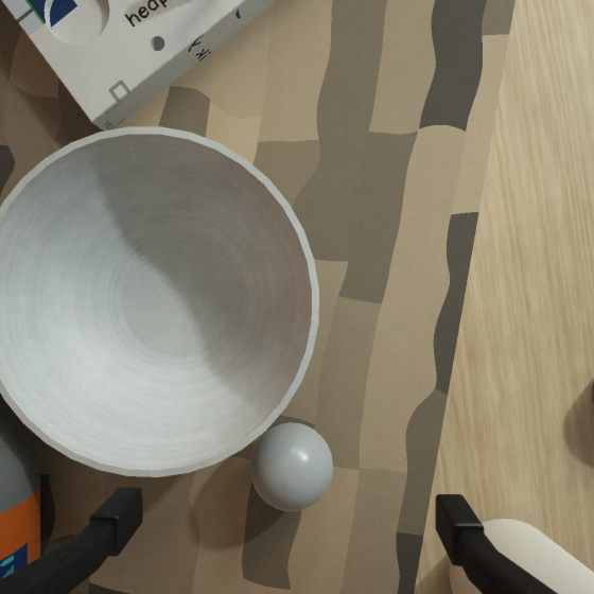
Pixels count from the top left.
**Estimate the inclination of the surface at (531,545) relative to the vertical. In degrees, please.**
8 degrees

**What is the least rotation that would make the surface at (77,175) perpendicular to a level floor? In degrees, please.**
25 degrees

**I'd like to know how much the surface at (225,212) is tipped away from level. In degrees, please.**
46 degrees

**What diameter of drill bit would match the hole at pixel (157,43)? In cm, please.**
0.7 centimeters

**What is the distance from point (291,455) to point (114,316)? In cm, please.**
11.6 centimeters

